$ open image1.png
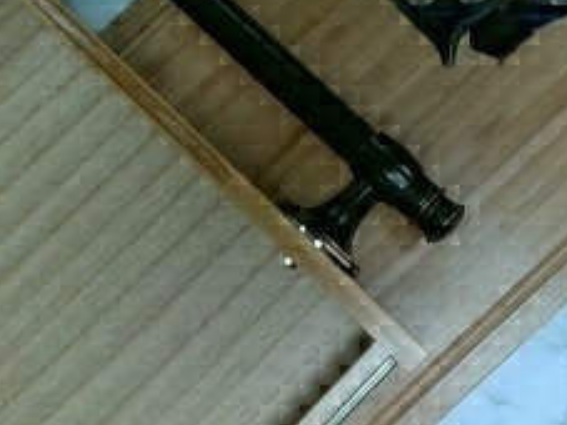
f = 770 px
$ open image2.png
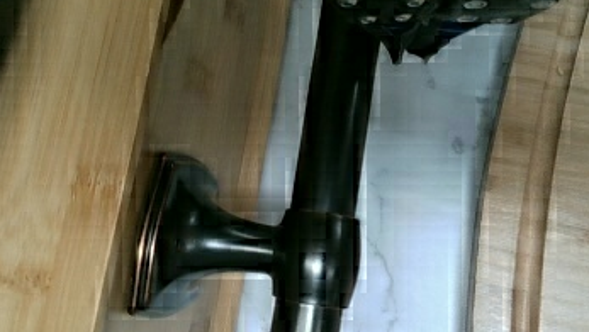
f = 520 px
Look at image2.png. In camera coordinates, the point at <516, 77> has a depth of 22 centimetres.
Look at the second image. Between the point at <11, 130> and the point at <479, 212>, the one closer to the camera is the point at <11, 130>.
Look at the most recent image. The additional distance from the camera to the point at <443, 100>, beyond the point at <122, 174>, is 11 centimetres.
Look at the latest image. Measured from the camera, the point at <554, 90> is 21 centimetres away.
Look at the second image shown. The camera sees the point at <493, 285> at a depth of 21 centimetres.
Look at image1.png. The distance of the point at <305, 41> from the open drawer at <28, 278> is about 21 centimetres.
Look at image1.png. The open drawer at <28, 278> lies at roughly 45 centimetres from the camera.
